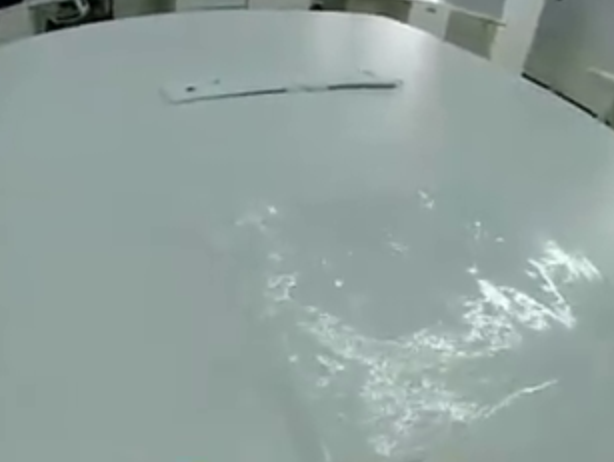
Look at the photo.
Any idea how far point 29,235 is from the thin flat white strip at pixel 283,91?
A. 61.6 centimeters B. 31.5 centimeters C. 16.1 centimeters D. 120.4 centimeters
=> B. 31.5 centimeters
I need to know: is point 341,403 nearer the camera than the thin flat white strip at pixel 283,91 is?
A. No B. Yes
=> B. Yes
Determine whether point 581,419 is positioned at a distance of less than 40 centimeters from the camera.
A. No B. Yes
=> B. Yes
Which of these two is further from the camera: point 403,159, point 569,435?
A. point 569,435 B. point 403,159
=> B. point 403,159
